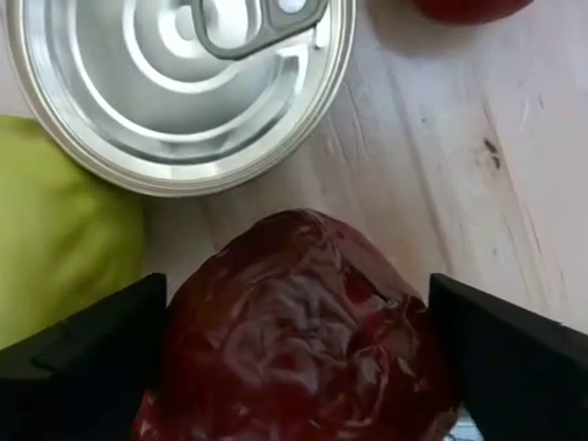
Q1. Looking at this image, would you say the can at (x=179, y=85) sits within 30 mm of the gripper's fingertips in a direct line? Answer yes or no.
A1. No.

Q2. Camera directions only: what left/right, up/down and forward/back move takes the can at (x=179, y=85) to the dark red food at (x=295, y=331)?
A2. 28 mm right, 56 mm down, 23 mm back.

